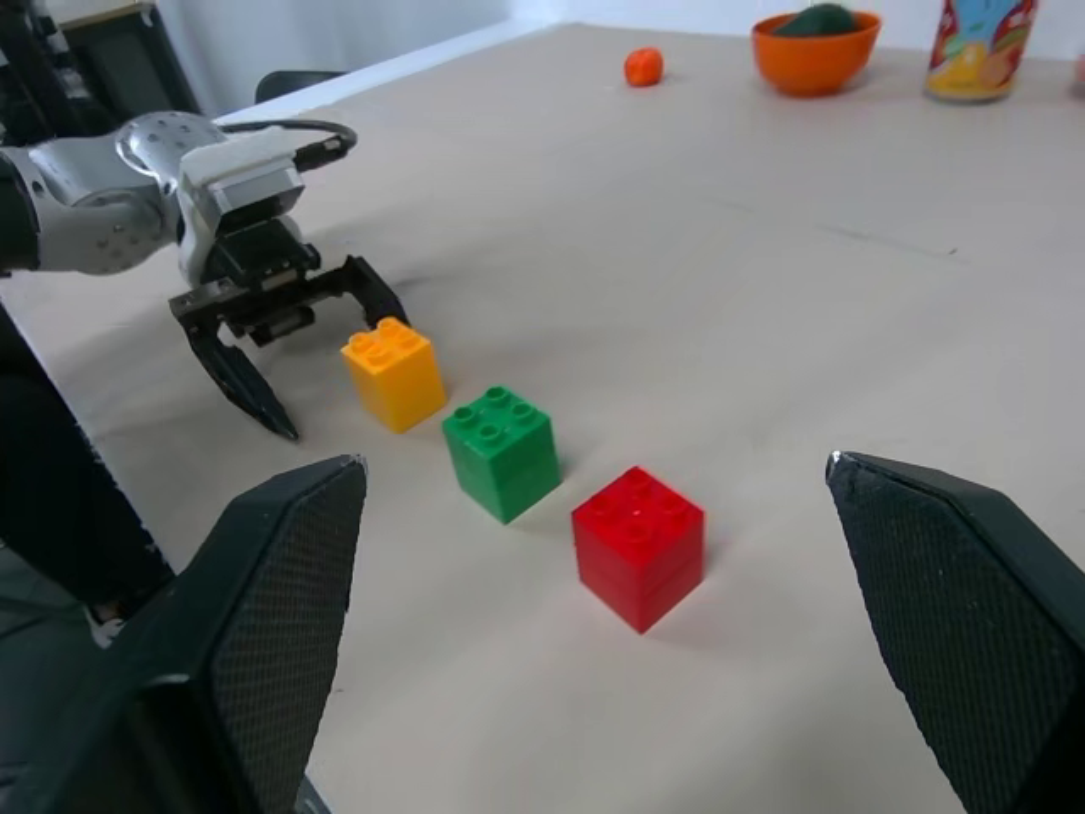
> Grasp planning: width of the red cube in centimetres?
~4.6 centimeters
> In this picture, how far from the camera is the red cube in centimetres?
~19.3 centimeters
